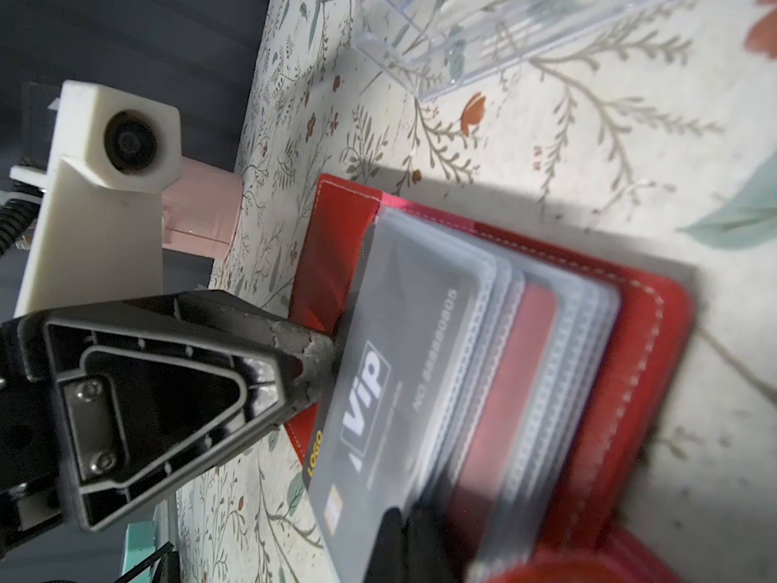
Q: How far is the red card holder at (583, 543) displaced sideways from the gripper fingers?
A: Right 2.7 cm.
Q: Let me know the depth of the red card holder at (583, 543).
A: Approximately 7.0 cm.
